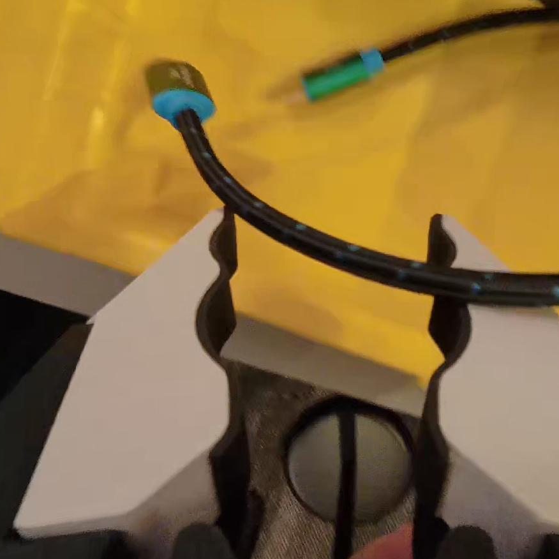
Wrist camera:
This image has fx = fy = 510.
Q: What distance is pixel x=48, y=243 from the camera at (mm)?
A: 183 millimeters
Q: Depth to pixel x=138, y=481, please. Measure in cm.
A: 6.9 centimeters
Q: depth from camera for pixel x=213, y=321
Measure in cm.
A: 10.2 centimeters
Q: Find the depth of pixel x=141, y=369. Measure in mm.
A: 86 millimeters
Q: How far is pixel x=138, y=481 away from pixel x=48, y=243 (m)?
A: 0.134 meters
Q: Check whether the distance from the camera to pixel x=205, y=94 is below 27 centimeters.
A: yes
